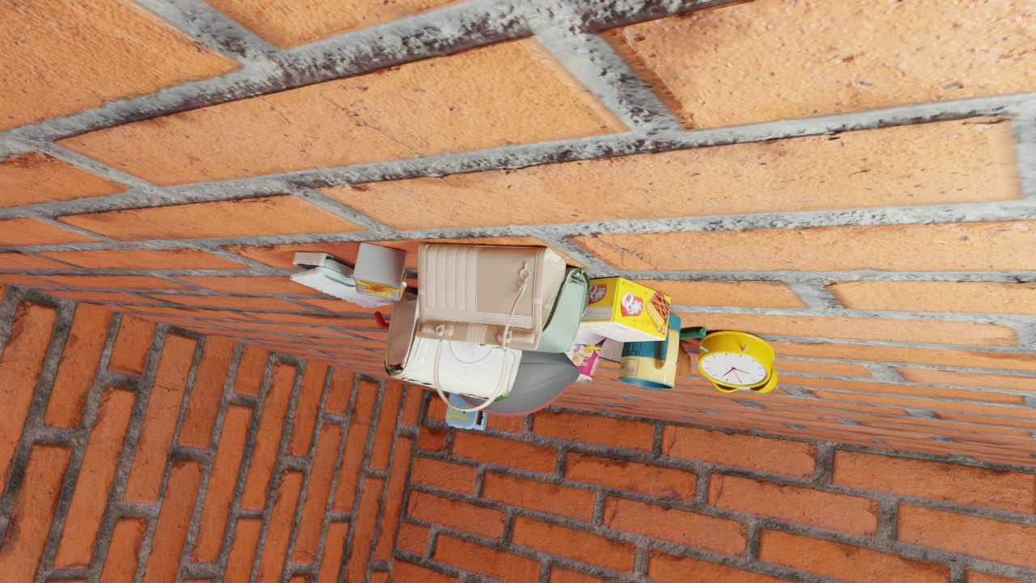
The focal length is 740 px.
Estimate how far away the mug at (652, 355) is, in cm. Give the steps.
Endpoints: (670, 313), (670, 389)
Actual size ≈ 11.0 cm
Size in the image = 389 − 313 = 76 px
Distance from the camera = focal length × actual size / size in the image = 740 × 11.0 / 76 = 107.1 cm
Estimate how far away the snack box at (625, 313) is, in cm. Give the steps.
Endpoints: (585, 309), (670, 309)
Actual size ≈ 11.2 cm
Size in the image = 670 − 585 = 85 px
Distance from the camera = focal length × actual size / size in the image = 740 × 11.2 / 85 = 97.5 cm
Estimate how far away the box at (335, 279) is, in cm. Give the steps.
Endpoints: (293, 263), (391, 301)
Actual size ≈ 16.6 cm
Size in the image = √((391 − 293)² + (301 − 263)²) = 105 px
Distance from the camera = focal length × actual size / size in the image = 740 × 16.6 / 105 = 117.0 cm
